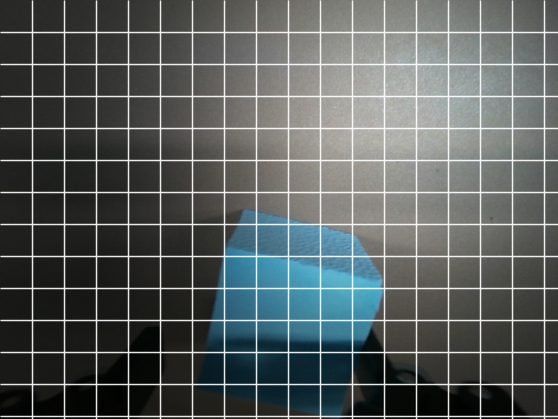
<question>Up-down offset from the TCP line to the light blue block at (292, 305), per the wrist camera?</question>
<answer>Up by 0.030 metres.</answer>
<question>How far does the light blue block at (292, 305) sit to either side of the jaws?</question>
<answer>Right by 0.015 metres.</answer>
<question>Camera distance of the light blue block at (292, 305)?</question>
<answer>0.122 metres.</answer>
